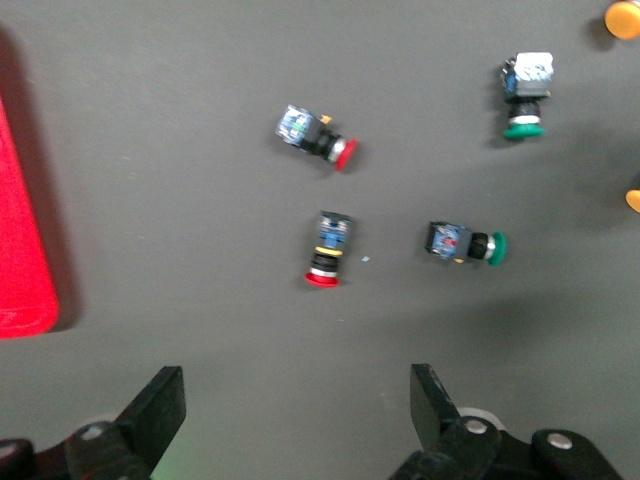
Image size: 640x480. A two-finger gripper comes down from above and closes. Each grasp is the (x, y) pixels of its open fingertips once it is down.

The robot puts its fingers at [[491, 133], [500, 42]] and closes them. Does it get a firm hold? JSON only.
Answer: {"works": false, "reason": "slips"}

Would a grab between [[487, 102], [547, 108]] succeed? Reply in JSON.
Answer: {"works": true}

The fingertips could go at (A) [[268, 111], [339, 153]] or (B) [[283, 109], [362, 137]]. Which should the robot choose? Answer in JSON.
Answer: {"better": "B", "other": "finger_hits_object"}

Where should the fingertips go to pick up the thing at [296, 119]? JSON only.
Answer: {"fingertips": [[303, 163], [332, 108]]}

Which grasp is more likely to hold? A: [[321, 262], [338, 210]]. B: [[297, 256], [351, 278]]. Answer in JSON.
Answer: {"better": "B", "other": "finger_hits_object"}

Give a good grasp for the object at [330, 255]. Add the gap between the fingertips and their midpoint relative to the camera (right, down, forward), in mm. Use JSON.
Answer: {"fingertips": [[305, 243], [349, 251]], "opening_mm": 50, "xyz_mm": [5, 3, 430]}

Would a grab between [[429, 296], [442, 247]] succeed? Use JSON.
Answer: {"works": false, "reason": "finger_hits_object"}

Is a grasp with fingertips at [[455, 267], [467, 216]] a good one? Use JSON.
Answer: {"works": true}

